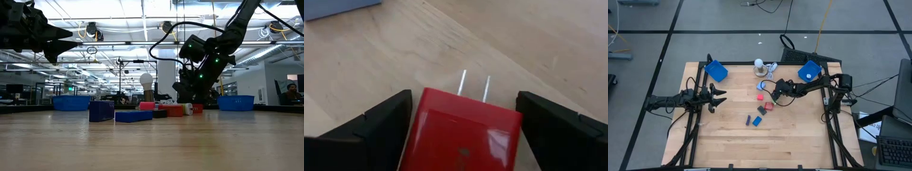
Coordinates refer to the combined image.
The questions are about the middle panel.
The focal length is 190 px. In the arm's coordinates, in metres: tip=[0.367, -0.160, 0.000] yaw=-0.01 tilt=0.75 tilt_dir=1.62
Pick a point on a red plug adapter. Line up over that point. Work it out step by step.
Red plug adapter: at (460, 131)
Spot straight below the gripper: (462, 97)
Offset right in the picture ≈ -0.002 m
Offset up in the picture ≈ -0.020 m
Picture right, in the arm's axes = (cos(yaw), sin(yaw)) = (cos(-0.01), sin(-0.01)) = (1.000, -0.010)
Picture up, in the arm's axes = (-sin(yaw), cos(yaw)) = (0.010, 1.000)
Move = offset right * picture right + offset up * picture up = -0.002 * (1.000, -0.010) + (-0.020) * (0.010, 1.000) = (-0.002, -0.020) m
Target = tip + move = (0.367, -0.160) + (-0.002, -0.020) = (0.365, -0.180) m
Distance to move = sqrt((-0.002)^2 + (-0.020)^2) = 0.02010 m
Lined up already (within 0.02 m)? 0.02010 >= 0.02, so no
